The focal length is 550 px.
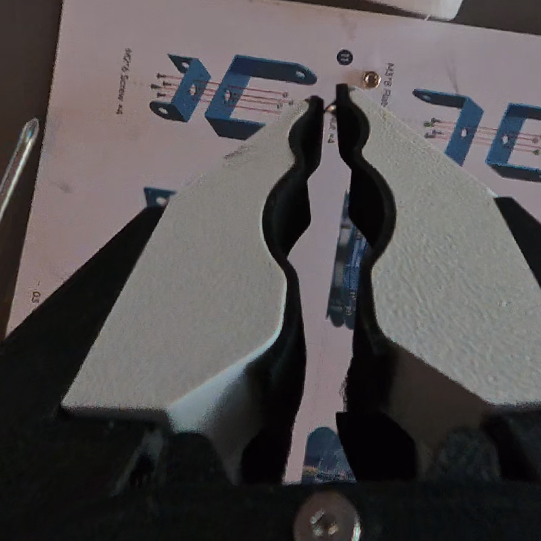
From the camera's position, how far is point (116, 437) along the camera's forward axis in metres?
0.070

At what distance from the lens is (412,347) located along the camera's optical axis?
73mm

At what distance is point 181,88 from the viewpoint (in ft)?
0.573

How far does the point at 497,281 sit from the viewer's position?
0.261ft

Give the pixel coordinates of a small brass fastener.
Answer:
[370,79]

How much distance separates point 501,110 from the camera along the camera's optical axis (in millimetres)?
160

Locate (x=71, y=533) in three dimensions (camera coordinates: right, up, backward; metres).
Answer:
(-0.017, -0.022, -0.059)

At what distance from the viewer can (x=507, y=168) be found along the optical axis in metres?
0.164

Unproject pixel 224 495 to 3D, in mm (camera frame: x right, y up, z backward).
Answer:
(-4, -20, -60)

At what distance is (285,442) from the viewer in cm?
19.2

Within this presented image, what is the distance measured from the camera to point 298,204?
0.352 ft
